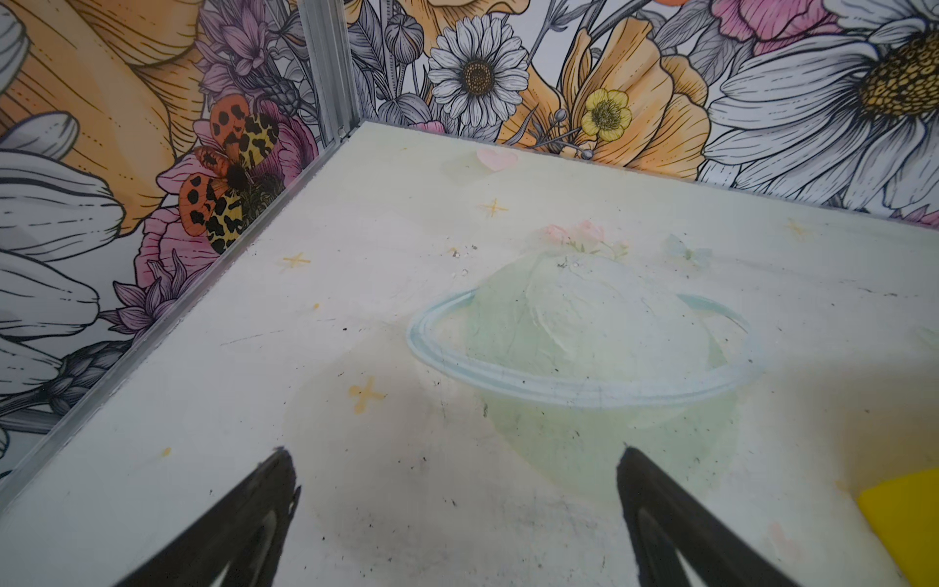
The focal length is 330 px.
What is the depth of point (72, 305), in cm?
23.5
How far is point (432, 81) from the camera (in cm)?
45.0
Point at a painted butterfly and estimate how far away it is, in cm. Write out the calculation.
Position in the image: (220, 202)
Edge pixels: (208, 236), (262, 113)
Size in the image = √((262 - 208)² + (236 - 113)²) = 134 px
Physical size ≈ 14.2 cm
Distance = focal length × physical size / size in the image = 330 × 14.2 / 134 = 35.0 cm
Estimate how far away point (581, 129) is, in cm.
44.1
